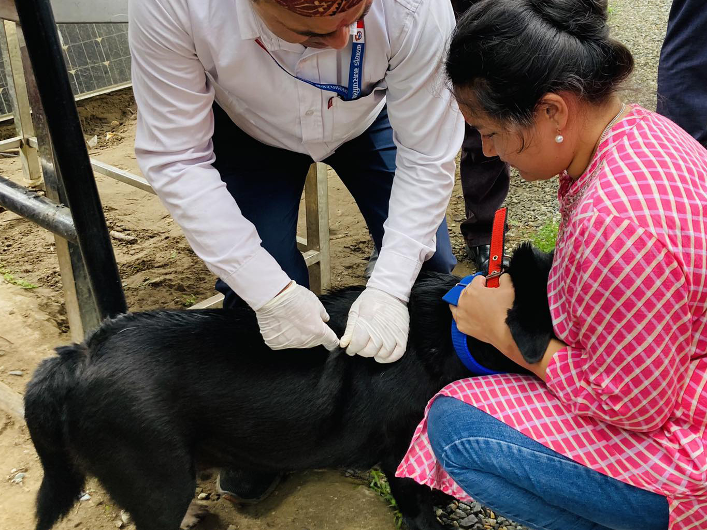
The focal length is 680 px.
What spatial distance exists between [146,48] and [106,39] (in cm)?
391

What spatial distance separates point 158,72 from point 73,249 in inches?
33.1

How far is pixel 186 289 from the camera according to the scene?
10.4ft

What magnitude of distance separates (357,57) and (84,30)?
3.90 metres

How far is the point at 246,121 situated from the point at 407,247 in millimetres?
559

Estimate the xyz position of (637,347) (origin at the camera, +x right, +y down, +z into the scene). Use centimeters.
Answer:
(49, 14, 114)

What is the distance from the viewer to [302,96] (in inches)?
68.3

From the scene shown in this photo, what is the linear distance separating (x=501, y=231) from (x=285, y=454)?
78cm

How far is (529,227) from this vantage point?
3555 millimetres

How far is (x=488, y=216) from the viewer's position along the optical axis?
3026 millimetres

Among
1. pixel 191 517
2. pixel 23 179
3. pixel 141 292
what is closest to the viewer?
pixel 191 517

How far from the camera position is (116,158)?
14.6 feet

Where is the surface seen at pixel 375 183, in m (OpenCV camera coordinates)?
(0.07, -0.25, 2.12)

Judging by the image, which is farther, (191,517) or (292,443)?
(191,517)

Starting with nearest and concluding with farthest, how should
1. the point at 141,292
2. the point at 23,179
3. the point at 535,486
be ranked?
1. the point at 535,486
2. the point at 141,292
3. the point at 23,179

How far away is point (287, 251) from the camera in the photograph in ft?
6.92

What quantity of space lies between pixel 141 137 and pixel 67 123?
165 mm

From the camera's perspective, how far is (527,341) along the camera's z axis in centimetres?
138

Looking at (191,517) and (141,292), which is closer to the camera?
(191,517)

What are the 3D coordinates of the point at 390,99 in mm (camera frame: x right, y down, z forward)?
(100, -443, 1813)

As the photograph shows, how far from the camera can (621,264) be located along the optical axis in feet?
3.60

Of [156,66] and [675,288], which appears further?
[156,66]

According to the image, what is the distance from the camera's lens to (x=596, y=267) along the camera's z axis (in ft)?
3.71
